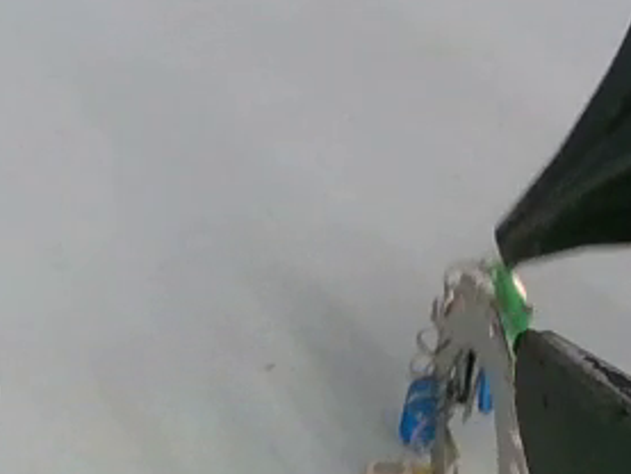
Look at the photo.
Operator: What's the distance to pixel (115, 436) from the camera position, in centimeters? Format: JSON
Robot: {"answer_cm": 44.0}
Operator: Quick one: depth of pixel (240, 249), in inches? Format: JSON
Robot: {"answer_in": 20.9}
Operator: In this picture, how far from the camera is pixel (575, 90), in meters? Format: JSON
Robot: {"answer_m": 0.679}
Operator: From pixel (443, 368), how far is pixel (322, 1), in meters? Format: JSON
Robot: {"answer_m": 0.421}
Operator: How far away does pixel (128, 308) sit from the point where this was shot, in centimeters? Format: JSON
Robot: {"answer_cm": 49.2}
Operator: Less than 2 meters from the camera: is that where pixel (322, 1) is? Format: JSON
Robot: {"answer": true}
